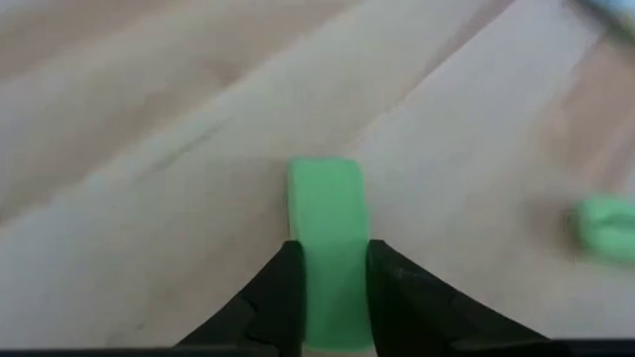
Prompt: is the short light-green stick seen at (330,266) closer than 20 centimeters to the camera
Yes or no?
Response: yes

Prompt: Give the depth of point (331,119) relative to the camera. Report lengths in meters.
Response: It's about 0.149 meters away.

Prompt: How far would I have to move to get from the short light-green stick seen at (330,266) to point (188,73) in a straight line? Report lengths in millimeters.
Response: Best guess: 88 millimeters.

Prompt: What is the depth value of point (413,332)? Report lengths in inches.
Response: Around 2.9 inches.

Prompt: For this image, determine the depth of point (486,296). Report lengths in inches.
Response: It's roughly 5.1 inches from the lens.

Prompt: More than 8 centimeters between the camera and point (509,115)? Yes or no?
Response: yes

